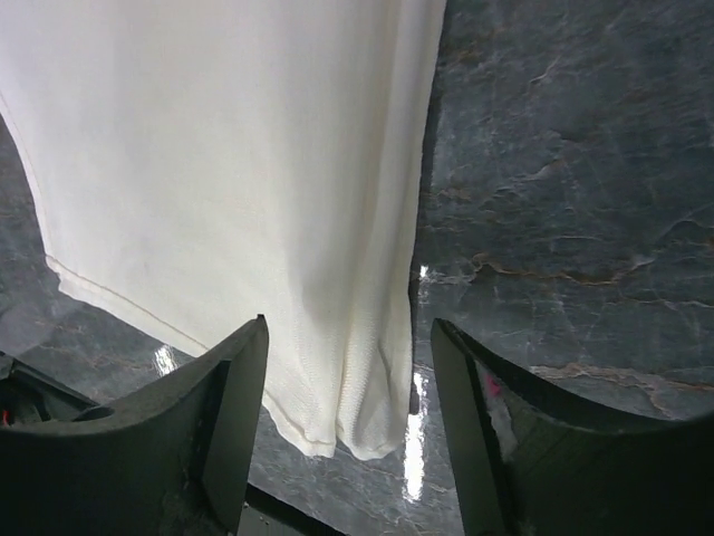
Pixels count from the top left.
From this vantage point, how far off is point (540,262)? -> That's 14.0 centimetres.
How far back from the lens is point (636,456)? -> Roughly 6.2 centimetres from the viewpoint.
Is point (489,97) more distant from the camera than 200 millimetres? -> no
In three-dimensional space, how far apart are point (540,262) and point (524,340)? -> The distance is about 3.0 centimetres.
